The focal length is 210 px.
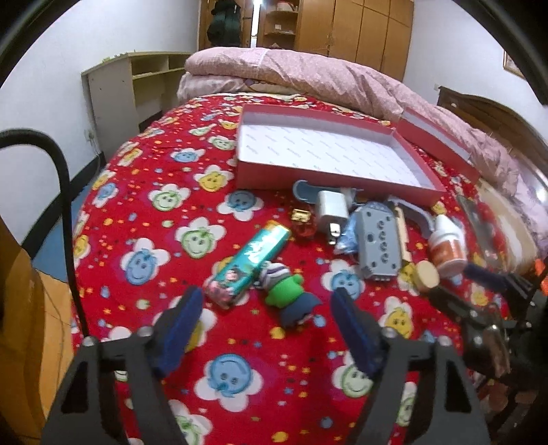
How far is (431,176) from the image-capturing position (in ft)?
0.762

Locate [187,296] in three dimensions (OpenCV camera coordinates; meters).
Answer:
(-0.039, 0.031, 0.098)

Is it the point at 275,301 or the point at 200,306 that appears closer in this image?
the point at 200,306

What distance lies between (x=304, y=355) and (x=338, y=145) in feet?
0.928

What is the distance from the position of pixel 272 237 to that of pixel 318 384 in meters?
0.113

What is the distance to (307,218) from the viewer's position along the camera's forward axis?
17.2 cm

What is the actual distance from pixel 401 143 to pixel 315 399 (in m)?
0.392

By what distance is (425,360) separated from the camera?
53mm

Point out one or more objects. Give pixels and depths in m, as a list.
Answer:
- grey block (376, 243): 0.159 m
- white charger (332, 208): 0.168 m
- teal lighter (248, 263): 0.147 m
- empty red box (425, 173): 0.246 m

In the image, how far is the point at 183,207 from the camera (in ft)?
0.603

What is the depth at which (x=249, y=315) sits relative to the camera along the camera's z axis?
0.442 feet

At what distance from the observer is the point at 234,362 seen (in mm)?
113

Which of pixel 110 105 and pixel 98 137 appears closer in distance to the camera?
pixel 110 105

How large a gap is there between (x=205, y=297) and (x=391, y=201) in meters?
0.207

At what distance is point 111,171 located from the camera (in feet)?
0.705

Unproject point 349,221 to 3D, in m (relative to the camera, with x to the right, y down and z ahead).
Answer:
(0.075, -0.011, 0.176)

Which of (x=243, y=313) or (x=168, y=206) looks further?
(x=168, y=206)

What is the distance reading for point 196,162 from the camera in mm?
224
